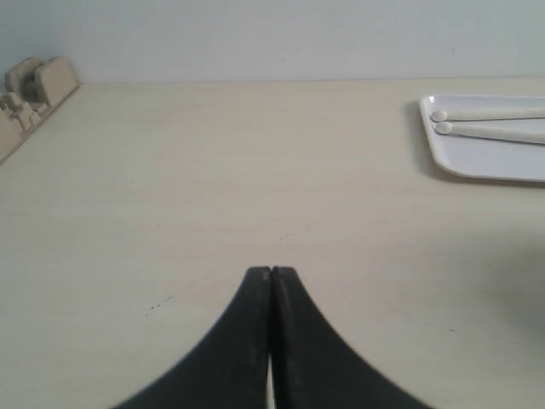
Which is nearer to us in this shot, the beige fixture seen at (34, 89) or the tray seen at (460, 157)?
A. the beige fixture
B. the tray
B. the tray
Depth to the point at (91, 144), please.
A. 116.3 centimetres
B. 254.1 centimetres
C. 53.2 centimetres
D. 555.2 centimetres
C. 53.2 centimetres
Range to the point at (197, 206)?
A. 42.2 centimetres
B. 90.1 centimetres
A. 42.2 centimetres
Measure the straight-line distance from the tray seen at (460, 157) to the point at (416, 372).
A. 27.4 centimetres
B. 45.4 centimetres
A. 27.4 centimetres
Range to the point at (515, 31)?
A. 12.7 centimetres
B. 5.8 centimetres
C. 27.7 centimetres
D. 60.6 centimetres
D. 60.6 centimetres
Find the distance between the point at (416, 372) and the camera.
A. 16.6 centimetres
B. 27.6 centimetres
B. 27.6 centimetres
